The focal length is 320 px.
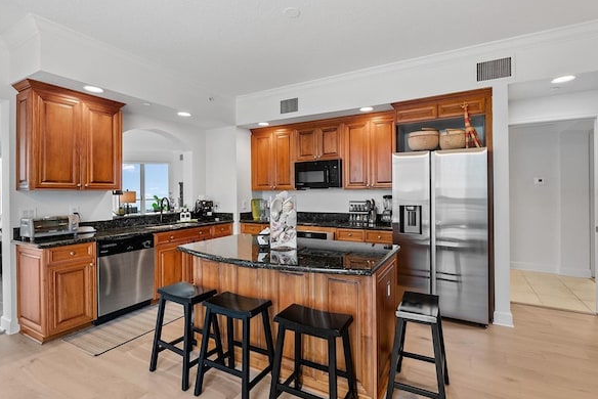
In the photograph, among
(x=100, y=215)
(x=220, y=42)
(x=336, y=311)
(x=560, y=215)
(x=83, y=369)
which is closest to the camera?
(x=336, y=311)

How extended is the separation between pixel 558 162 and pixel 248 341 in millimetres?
5522

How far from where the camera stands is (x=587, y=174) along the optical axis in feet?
15.7

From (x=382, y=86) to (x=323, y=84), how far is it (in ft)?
2.71

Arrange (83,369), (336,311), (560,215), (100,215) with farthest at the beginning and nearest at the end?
(560,215) → (100,215) → (83,369) → (336,311)

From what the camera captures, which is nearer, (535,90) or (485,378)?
(485,378)

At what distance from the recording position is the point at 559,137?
16.3 feet

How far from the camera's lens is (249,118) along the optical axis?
4.92 m

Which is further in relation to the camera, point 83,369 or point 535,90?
point 535,90

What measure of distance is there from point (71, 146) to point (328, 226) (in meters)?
3.11

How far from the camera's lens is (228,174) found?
206 inches

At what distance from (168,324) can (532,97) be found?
4.78 meters

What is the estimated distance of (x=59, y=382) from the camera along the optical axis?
7.94ft

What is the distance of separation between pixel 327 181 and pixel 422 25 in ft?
7.69

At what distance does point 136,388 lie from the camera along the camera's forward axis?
7.63ft

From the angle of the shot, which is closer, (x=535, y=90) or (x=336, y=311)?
(x=336, y=311)

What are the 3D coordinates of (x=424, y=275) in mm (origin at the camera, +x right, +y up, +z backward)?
(1355, -819, -3443)

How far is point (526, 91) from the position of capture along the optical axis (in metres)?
3.40

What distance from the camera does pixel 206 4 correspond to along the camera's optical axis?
2.51 meters

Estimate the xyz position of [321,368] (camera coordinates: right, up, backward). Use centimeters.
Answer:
(14, -106, -203)

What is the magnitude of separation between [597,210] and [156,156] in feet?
31.0

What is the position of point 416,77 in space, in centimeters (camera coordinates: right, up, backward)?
(135, 141, -362)

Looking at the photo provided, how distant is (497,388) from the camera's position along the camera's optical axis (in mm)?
2246
